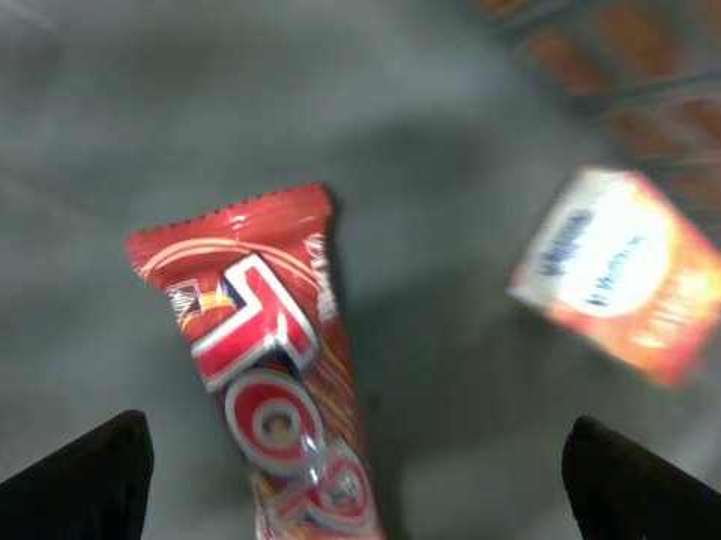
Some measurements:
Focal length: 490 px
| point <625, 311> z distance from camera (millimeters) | 165 |
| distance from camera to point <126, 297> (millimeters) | 136 |
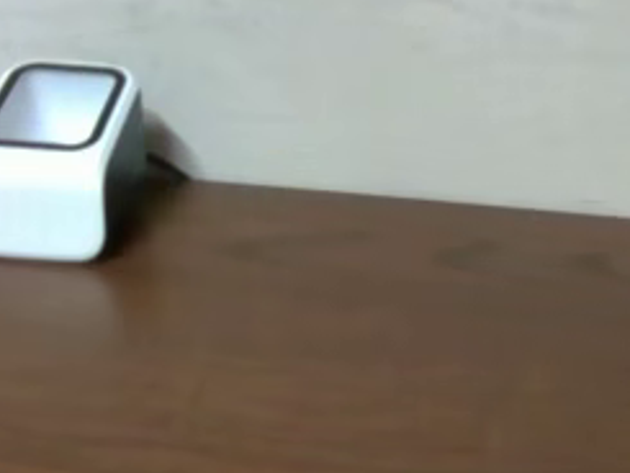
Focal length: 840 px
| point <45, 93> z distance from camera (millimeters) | 544 |
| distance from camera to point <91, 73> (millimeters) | 555 |
